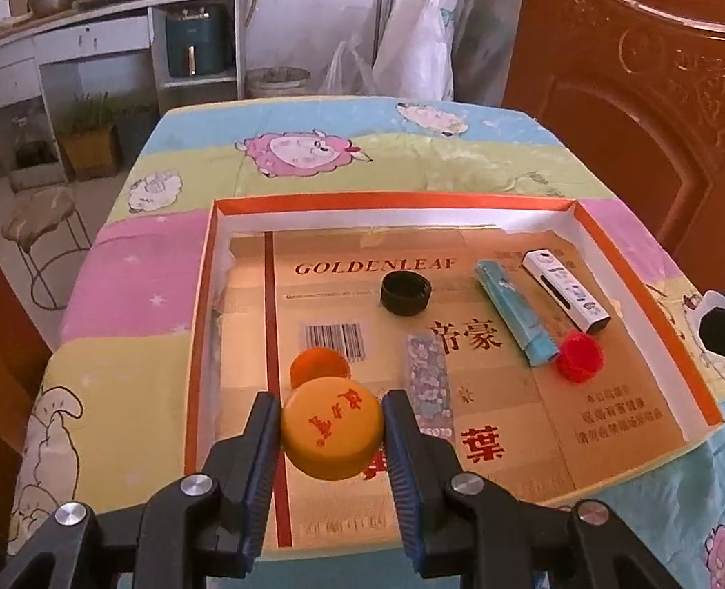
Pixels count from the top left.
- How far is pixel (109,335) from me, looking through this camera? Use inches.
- 8.8 in
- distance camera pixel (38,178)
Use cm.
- 145.5 cm
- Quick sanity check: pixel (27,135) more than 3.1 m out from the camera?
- no
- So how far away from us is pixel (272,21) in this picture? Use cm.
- 161.5 cm
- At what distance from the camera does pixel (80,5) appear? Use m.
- 1.012 m
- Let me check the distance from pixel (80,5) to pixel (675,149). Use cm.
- 180.8 cm
